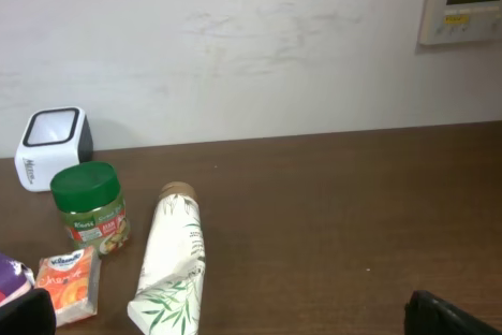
How far is the orange box from me, looking through this camera? Use a full sentence.
The range from the camera to the orange box is 321 millimetres.

How far is the green-lidded jar from me, looking through this camera? Use a full sentence.
The range from the camera to the green-lidded jar is 341 millimetres.

For a two-finger grasp, how wide is the green-lidded jar? Tell me briefly.
The green-lidded jar is approximately 60 millimetres in width.

how far away is the orange box located at 70,272 from the green-lidded jar located at 84,186
Use a full sentence.
As the crow flies, the green-lidded jar located at 84,186 to the orange box located at 70,272 is 82 millimetres.

How big is the green-lidded jar along its longest side? Use a full sentence.
The longest visible dimension of the green-lidded jar is 99 millimetres.

